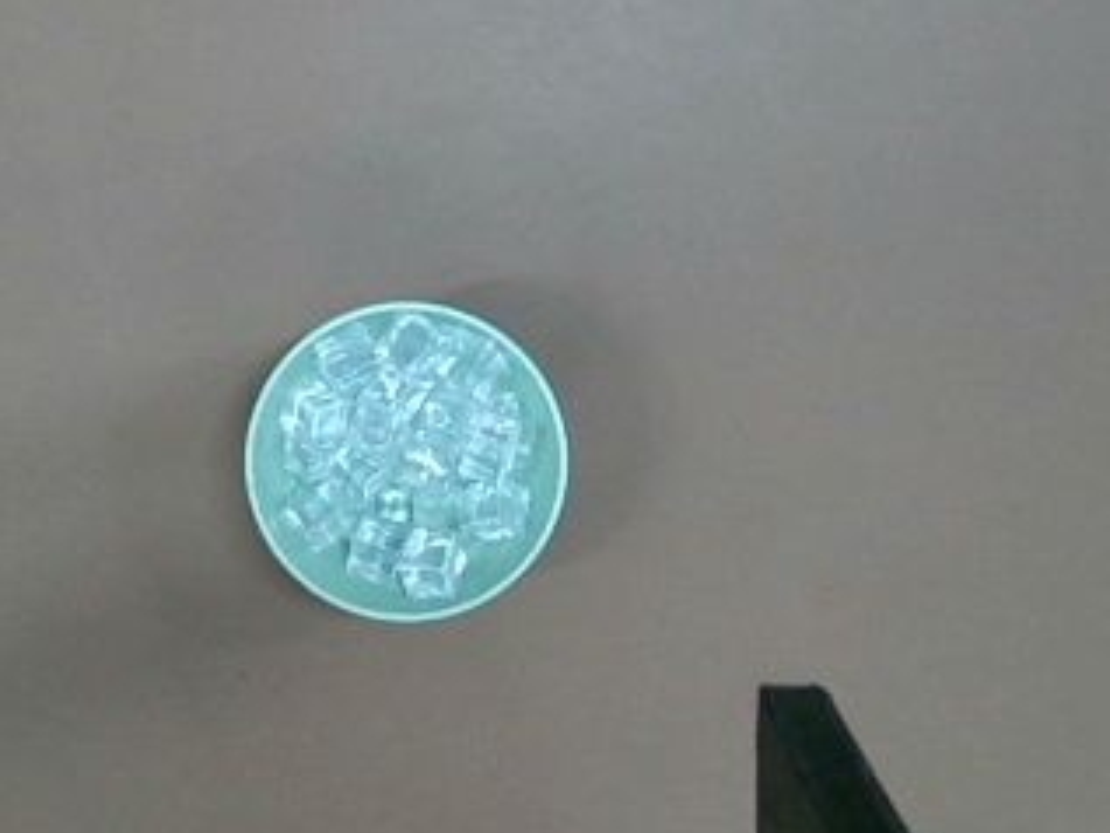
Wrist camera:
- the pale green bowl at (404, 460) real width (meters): 0.137
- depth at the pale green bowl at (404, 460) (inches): 22.9
